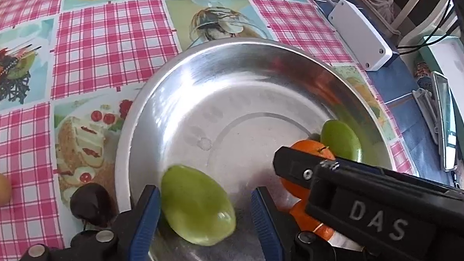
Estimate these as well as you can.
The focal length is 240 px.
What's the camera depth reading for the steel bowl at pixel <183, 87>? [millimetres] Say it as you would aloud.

one hundred eighty-three millimetres

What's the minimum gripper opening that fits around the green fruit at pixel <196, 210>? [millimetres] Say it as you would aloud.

fifty-two millimetres

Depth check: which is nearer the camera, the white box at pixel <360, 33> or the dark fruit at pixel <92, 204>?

the dark fruit

